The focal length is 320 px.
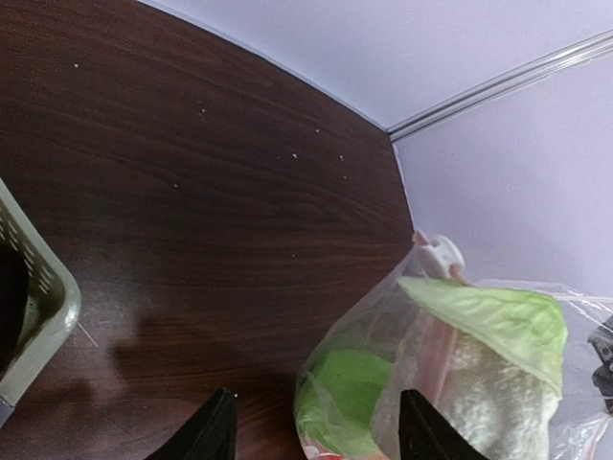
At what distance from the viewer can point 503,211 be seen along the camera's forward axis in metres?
0.569

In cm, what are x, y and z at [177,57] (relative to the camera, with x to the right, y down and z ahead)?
(-15.4, -20.5, 30.0)

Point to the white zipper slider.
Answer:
(440, 255)

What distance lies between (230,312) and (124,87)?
0.768ft

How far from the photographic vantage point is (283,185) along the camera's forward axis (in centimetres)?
37.5

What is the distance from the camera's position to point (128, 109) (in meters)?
0.244

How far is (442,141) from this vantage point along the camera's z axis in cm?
66.1

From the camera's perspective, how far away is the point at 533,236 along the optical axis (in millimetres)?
526

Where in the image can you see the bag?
[450,374]

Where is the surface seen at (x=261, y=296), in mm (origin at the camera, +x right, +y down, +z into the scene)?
(-52, 55, 306)

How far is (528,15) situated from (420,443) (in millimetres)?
654

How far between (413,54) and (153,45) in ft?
1.394

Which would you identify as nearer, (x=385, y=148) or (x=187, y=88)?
(x=187, y=88)

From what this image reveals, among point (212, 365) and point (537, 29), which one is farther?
point (537, 29)

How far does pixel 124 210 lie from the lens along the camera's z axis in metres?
0.224

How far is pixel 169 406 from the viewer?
0.674 ft

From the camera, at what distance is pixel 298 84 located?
0.467 meters

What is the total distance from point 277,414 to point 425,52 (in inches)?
23.20

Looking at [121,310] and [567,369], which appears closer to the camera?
[121,310]
